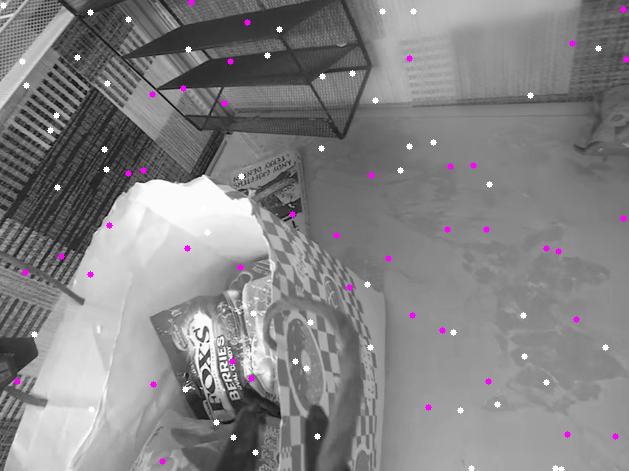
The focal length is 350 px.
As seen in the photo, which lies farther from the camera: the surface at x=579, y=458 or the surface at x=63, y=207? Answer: surface at x=63, y=207
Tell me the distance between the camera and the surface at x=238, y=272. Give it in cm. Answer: 35
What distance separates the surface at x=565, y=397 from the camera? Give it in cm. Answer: 34
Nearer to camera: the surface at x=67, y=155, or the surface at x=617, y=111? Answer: surface at x=617, y=111
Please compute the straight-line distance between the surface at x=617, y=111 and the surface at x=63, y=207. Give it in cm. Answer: 78
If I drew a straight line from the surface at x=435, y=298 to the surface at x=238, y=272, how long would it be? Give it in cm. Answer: 23
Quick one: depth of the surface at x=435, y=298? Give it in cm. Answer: 43
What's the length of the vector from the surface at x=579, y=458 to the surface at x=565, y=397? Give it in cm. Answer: 4
